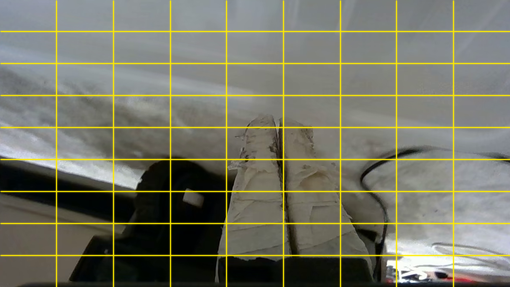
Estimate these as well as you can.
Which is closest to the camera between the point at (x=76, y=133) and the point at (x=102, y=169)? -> the point at (x=76, y=133)
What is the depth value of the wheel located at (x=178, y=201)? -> approximately 46.7 centimeters
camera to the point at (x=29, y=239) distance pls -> approximately 98.3 centimeters
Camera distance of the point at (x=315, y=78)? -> approximately 22.1 centimeters
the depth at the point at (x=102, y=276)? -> approximately 42.4 centimeters
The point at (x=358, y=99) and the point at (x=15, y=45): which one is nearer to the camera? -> the point at (x=358, y=99)
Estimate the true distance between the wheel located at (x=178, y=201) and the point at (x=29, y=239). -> approximately 89.1 centimeters
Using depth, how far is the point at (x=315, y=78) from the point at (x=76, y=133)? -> approximately 45.4 centimeters
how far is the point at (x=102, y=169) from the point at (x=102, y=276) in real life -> approximately 34.4 centimeters
